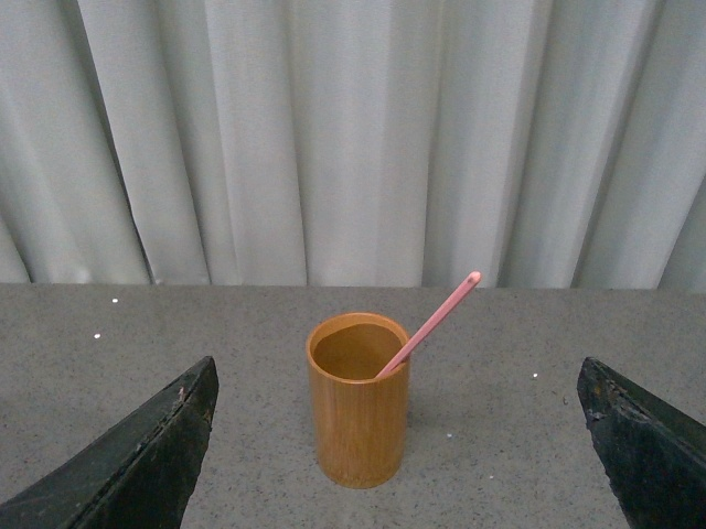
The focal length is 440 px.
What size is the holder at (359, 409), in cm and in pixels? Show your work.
Real span ≈ 14.8 cm
Edges: (358, 313), (358, 487)
Span in the image = 487 - 313 = 174 px
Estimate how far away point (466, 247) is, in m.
0.63
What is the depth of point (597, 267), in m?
0.67
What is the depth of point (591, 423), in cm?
9.5
